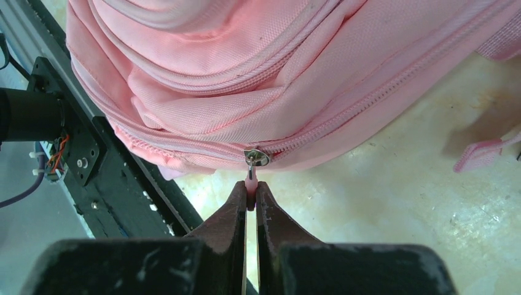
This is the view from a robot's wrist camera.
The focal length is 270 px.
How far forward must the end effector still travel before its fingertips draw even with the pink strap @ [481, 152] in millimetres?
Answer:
Something like 6 millimetres.
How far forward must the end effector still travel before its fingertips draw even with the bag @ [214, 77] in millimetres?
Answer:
Something like 13 millimetres.
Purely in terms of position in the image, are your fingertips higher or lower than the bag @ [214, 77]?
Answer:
In the image, the fingertips appear lower than the bag @ [214, 77].
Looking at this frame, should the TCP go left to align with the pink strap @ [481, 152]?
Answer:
no
